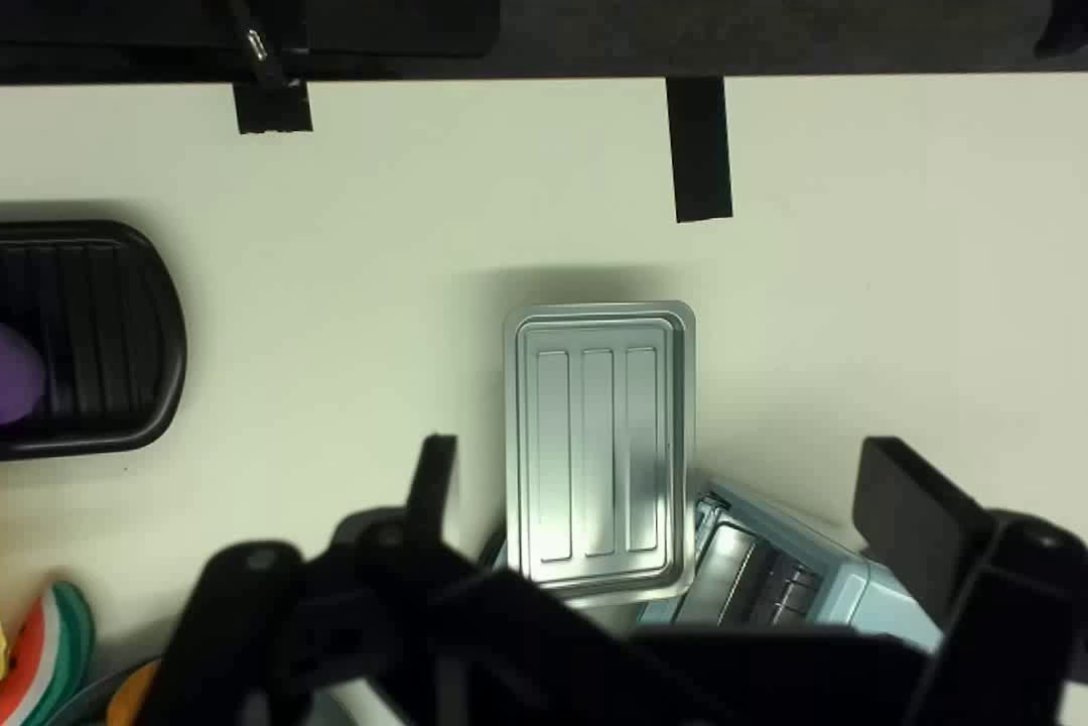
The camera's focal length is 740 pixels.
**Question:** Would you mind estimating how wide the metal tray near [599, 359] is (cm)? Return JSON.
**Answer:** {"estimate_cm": 14.4}

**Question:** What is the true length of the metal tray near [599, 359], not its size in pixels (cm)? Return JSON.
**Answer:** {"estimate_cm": 22.3}

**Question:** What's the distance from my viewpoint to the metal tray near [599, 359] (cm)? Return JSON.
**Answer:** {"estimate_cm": 54.7}

